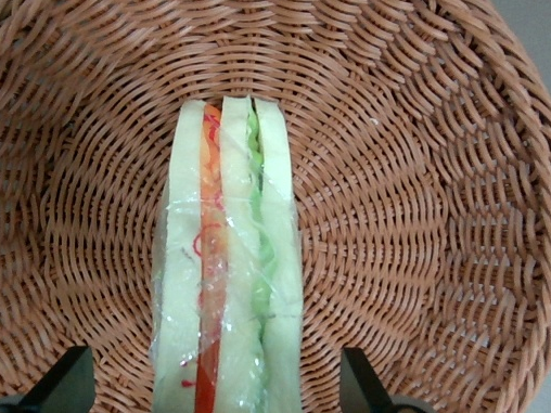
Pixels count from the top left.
Q1. dist the surface at x=404, y=351 to the reddish-brown wicker basket at pixel x=422, y=171? In mm, please. Answer in JSON.
A1. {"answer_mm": 99}

Q2. Which has the larger depth value, the surface at x=404, y=351 or the surface at x=503, y=366? Answer in JSON.
A2. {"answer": "surface at x=404, y=351"}

Q3. What distance separates the reddish-brown wicker basket at pixel x=422, y=171 from the camera? In mm, please. Answer in JSON.
A3. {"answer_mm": 225}

Q4. Please verify whether the lens is less than 90 millimetres from the surface at x=341, y=25. Answer in JSON.
A4. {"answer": false}

